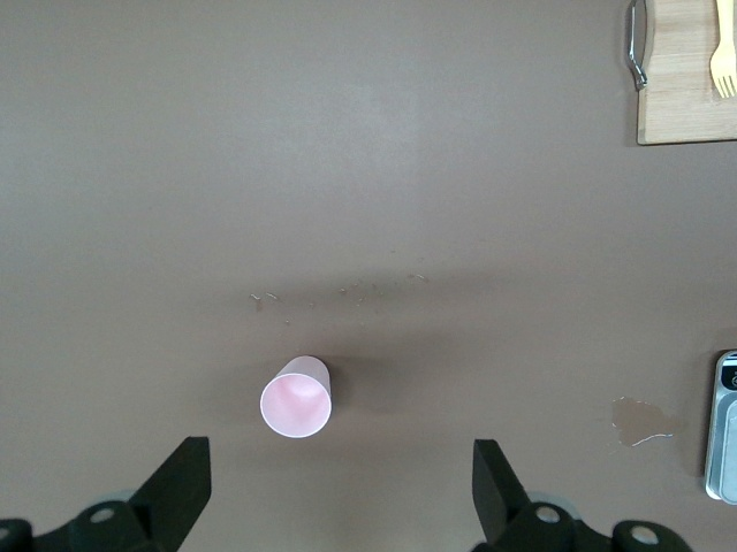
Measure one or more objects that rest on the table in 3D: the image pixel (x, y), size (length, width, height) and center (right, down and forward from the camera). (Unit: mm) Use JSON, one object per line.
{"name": "pink cup", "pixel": [296, 403], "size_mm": [78, 77, 75], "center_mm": [-80, 134, 524]}

